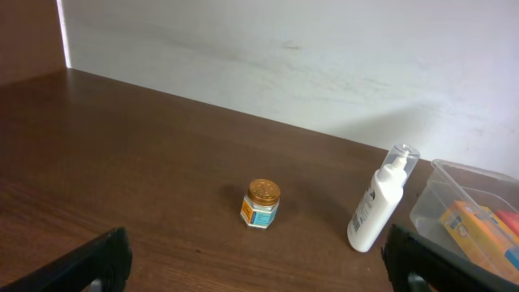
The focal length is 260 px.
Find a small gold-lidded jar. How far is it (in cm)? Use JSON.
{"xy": [260, 205], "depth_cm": 30.3}
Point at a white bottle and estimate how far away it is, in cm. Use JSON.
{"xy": [383, 195], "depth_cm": 28.1}
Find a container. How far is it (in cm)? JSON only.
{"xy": [464, 212], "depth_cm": 31.0}
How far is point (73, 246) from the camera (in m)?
0.255
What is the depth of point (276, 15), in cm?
52.9
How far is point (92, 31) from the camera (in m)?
0.607
